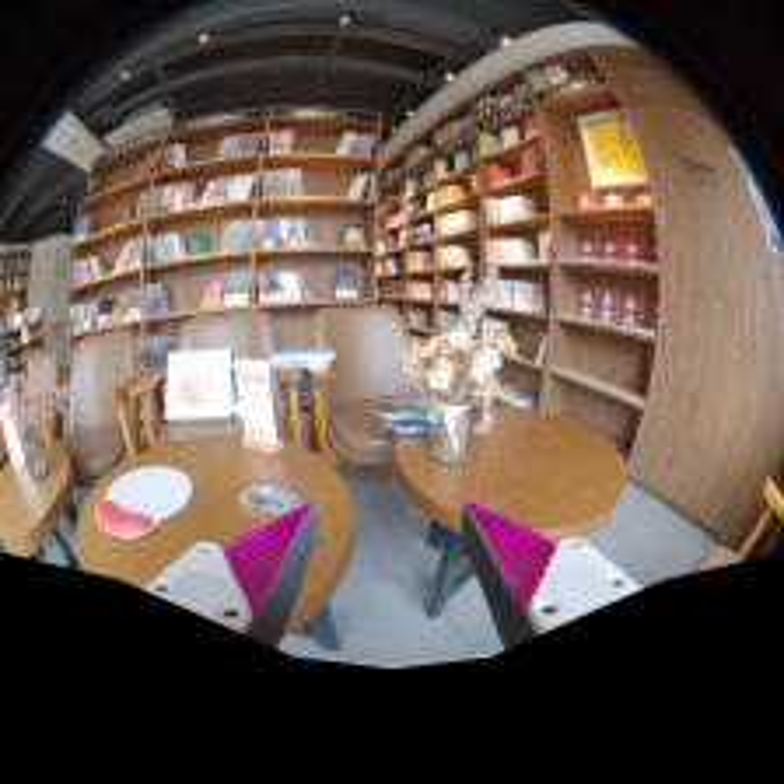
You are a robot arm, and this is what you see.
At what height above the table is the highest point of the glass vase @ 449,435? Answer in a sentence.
The top of the glass vase @ 449,435 is 13.7 cm above the table.
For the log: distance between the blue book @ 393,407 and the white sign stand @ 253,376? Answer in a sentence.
Between the blue book @ 393,407 and the white sign stand @ 253,376, the distance is 38.6 cm.
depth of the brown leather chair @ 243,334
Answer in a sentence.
From the viewpoint of this photo, the brown leather chair @ 243,334 is 120.9 cm away.
